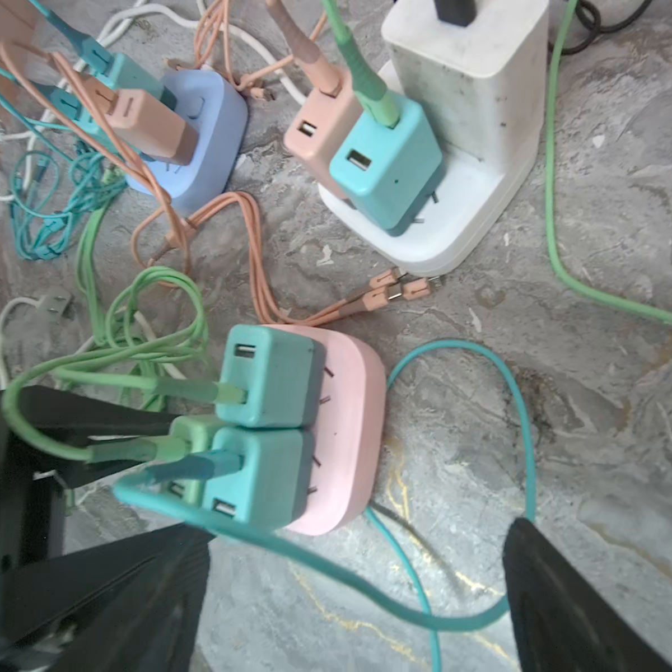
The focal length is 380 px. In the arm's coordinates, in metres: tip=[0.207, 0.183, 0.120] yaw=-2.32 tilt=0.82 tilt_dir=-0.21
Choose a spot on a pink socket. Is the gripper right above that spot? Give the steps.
Pink socket: pixel (346, 419)
Going straight down, the gripper lands at: (448, 478)
Offset right in the image ≈ -0.039 m
Offset up in the image ≈ 0.028 m
Image right, in the arm's axes = (cos(yaw), sin(yaw)) = (cos(-2.32), sin(-2.32)) = (-0.681, -0.732)
Image up, in the arm's axes = (-sin(yaw), cos(yaw)) = (0.732, -0.681)
Move = offset right × image right + offset up × image up = -0.039 × (-0.681, -0.732) + 0.028 × (0.732, -0.681) = (0.047, 0.009) m
New position = tip + move = (0.207, 0.183) + (0.047, 0.009) = (0.254, 0.192) m
Length of the move = √(0.047² + 0.009²) = 0.048 m
Lined up (within 0.02 m)? 0.048 ≥ 0.02, so no
